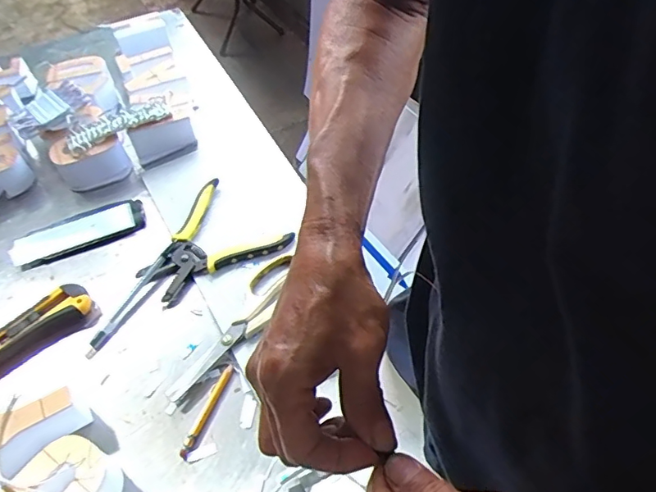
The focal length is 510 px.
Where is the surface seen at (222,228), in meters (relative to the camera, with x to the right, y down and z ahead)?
(-0.128, -0.021, 0.626)

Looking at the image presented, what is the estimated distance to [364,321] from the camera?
0.271 meters

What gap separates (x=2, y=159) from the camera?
65.2cm

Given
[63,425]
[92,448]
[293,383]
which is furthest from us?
[63,425]

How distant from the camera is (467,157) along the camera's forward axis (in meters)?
0.274

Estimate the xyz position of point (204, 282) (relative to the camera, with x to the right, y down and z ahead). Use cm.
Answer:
(-13.4, 4.0, 56.0)

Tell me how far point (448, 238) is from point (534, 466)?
126 millimetres

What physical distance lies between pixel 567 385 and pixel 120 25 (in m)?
0.876

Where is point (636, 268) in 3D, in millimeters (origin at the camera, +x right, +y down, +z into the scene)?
(125, 9, 207)

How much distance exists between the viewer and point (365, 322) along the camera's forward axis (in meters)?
0.270

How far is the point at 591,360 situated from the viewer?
22.6 cm

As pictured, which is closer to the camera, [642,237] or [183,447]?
[642,237]

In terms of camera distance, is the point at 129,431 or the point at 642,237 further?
the point at 129,431

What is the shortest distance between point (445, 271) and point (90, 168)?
0.533 meters

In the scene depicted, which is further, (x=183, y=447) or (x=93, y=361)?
(x=93, y=361)

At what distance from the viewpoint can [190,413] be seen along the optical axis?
0.474m

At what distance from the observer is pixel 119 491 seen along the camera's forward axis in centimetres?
43.4

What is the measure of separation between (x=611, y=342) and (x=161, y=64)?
0.733 m

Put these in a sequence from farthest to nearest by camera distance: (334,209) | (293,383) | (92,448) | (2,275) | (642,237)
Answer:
(2,275), (92,448), (334,209), (293,383), (642,237)

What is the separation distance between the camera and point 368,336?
10.54 inches

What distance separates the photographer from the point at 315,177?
316mm

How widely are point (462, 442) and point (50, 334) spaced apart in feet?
1.398

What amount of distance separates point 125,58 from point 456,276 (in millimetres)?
683
